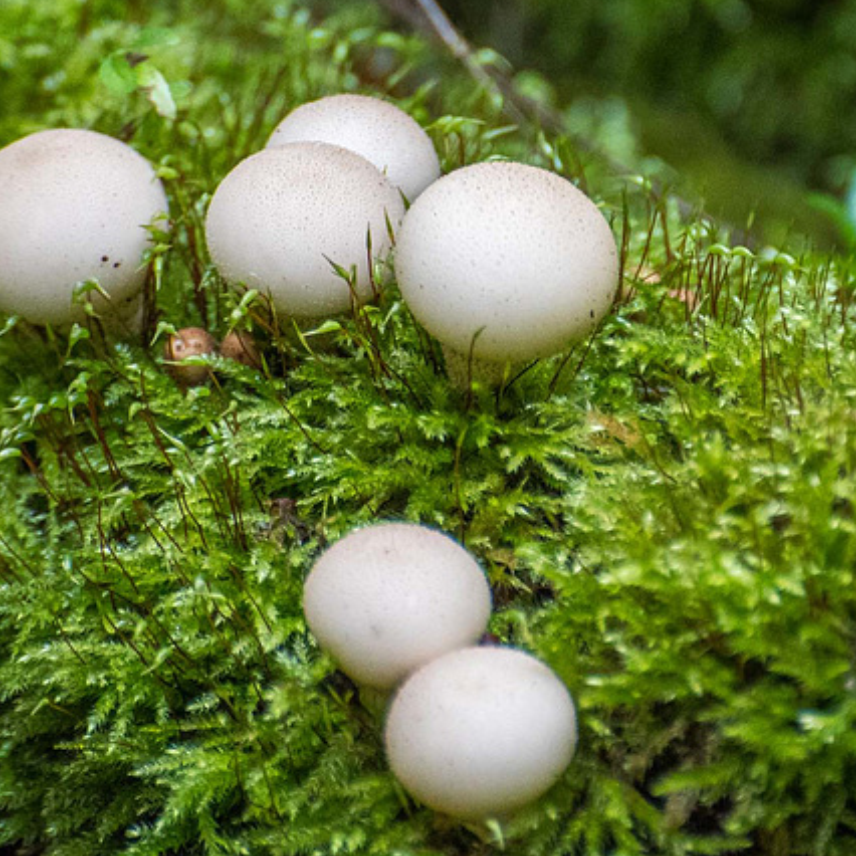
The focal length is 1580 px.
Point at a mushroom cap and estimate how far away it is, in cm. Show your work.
Position in the image: (507, 262)
Edge pixels: (396, 242), (617, 282)
Span in pixels = √((617 − 396)² + (282 − 242)²) = 225 px
True span ≈ 2.8 cm
Distance from the camera = focal length × true span ÷ span in pixels = 1580 × 2.8 ÷ 225 = 19.7 cm
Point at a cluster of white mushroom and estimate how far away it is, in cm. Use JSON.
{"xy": [304, 234], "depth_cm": 20.3}
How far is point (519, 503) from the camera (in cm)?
20.4
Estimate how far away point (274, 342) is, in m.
0.217
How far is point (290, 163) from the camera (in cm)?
20.5
